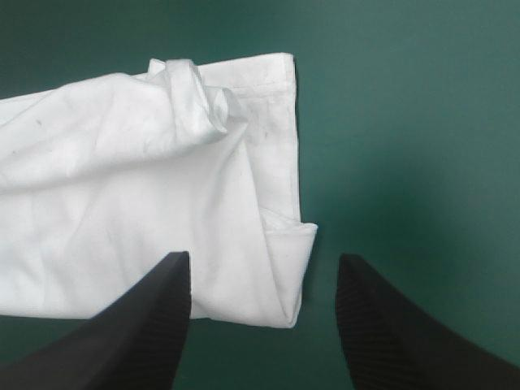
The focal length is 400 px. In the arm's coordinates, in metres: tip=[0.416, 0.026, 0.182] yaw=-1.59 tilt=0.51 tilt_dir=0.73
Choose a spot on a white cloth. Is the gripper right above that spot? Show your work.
White cloth: pixel (208, 175)
Where the gripper would land: (326, 236)
Error right in the image ≈ -0.072 m
Error up in the image ≈ 0.032 m
Image right, in the arm's axes = (cos(yaw), sin(yaw)) = (cos(-1.59), sin(-1.59)) = (-0.019, -1.000)
Image up, in the arm's axes = (-sin(yaw), cos(yaw)) = (1.000, -0.019)
Move = error right * image right + error up * image up = -0.072 * (-0.019, -1.000) + 0.032 * (1.000, -0.019) = (0.033, 0.071) m
New position = tip + move = (0.416, 0.026) + (0.033, 0.071) = (0.449, 0.097) m
Length of the move = sqrt(0.033^2 + 0.071^2) = 0.078 m
Lined up (within 0.02 m)? 0.078 >= 0.02, so no
